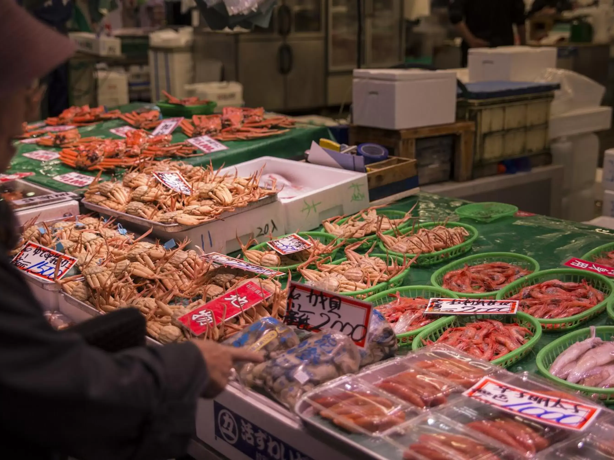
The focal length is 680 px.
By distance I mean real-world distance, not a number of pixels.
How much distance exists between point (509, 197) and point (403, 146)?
1.03 metres

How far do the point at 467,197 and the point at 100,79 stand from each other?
5.90 meters

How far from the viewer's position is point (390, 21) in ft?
36.9

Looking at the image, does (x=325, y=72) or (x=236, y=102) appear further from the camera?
(x=325, y=72)

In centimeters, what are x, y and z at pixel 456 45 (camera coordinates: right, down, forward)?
(245, -303, 1113)

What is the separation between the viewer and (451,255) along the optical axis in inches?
114

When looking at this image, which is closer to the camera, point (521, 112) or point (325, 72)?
point (521, 112)

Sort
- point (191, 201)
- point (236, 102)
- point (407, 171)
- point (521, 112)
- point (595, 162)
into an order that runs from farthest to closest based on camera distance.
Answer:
point (236, 102) → point (595, 162) → point (521, 112) → point (407, 171) → point (191, 201)

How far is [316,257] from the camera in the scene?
2.74 m

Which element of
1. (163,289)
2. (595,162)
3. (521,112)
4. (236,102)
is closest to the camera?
(163,289)

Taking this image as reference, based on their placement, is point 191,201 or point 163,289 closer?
point 163,289

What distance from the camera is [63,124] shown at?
5.43 m

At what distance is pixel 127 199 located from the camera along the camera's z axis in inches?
125

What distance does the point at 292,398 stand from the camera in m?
1.67

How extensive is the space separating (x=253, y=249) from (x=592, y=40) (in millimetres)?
9573

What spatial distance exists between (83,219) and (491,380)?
212cm

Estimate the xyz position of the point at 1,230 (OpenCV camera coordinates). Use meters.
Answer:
(-0.47, 0.00, 1.02)

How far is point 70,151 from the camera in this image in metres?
4.25

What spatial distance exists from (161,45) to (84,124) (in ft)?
13.0

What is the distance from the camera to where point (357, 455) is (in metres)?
1.49

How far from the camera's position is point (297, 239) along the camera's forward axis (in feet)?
9.44

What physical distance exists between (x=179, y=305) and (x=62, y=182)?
72.7 inches

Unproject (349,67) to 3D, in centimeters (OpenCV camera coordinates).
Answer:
(71, -271, 1129)
